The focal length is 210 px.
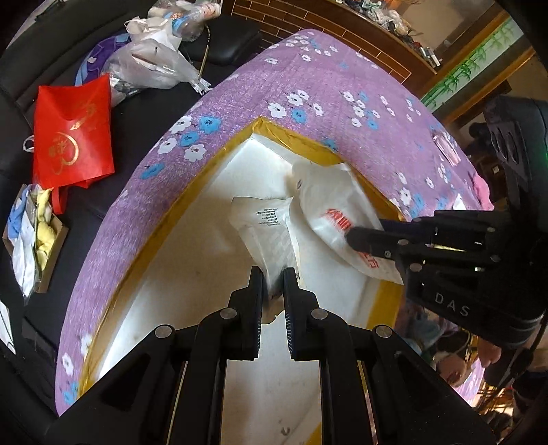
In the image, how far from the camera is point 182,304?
0.445 ft

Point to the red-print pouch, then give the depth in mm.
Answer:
(335, 213), 150 mm

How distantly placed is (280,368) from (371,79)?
1.763 ft

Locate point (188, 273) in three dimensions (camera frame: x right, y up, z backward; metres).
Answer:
(-0.061, -0.036, -0.143)

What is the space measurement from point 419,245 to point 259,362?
14.2 centimetres

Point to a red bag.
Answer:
[73, 137]

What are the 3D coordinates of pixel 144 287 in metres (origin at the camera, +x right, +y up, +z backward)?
(-0.091, -0.046, -0.127)

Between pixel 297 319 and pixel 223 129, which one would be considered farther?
pixel 223 129

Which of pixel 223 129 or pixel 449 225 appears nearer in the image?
pixel 449 225

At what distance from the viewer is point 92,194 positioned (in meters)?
0.398

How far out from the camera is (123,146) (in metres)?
0.459

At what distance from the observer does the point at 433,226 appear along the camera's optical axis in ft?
0.397

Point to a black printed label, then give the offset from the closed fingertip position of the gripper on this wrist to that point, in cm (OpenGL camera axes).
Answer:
(264,225), offset (-0.4, 3.4, 0.5)

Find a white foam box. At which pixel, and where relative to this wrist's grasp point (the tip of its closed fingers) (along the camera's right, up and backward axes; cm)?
[191, 294], offset (-5.8, -1.6, -0.9)

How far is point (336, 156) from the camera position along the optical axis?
168 millimetres

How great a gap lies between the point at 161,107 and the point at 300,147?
59.7 cm

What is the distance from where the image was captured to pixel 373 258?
146 millimetres

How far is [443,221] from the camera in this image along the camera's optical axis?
0.117 metres

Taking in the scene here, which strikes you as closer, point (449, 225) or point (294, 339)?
point (294, 339)

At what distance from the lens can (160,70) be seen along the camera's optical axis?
49.1cm

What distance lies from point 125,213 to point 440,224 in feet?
0.783
